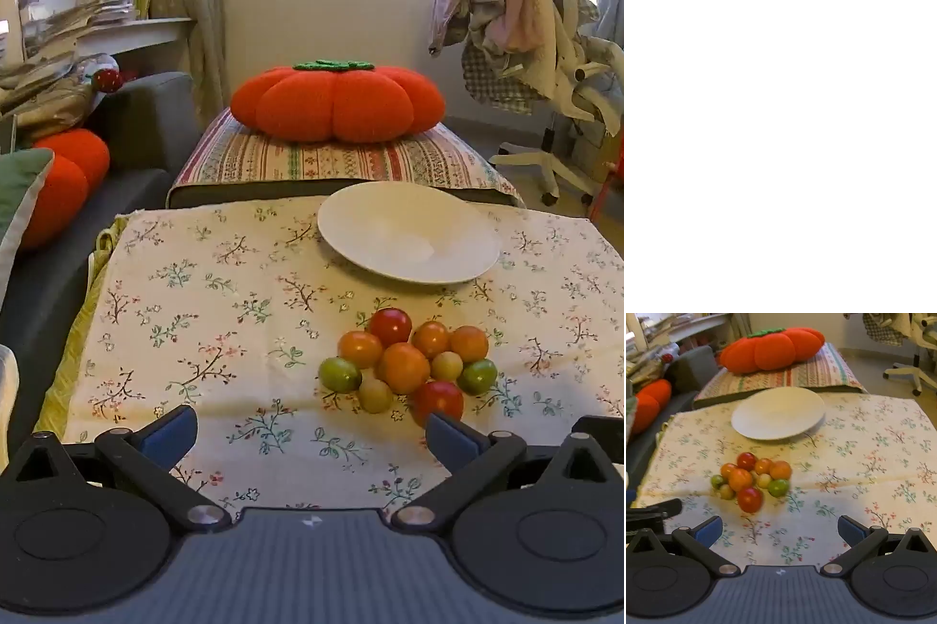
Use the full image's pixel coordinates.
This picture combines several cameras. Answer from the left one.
Which is farther out, the floral cloth seen at (225, 297) or the big orange pumpkin-shaped cushion seen at (336, 101)? Tell me briefly. Farther: the big orange pumpkin-shaped cushion
Which is farther out, the point at (220, 85) or the white plate seen at (408, 232)? Tell me briefly. Farther: the point at (220, 85)
Which is farther out, the striped pillow seen at (345, 158) or the red tomato seen at (439, 398)? Tell me briefly. Farther: the striped pillow
Which is farther out, the point at (456, 258) or the point at (85, 333)? Tell me briefly. Farther: the point at (456, 258)
Which is farther out, the point at (144, 398) or the point at (39, 250)? Tell me briefly. Farther: the point at (39, 250)
